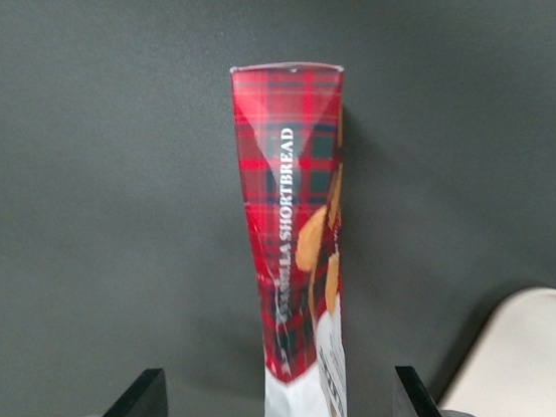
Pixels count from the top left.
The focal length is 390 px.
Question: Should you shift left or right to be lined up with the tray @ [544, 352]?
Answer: right

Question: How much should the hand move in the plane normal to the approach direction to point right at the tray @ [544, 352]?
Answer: right: 17.7 centimeters and down: 3.7 centimeters

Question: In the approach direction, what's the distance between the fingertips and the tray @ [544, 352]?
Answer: 9.7 centimeters

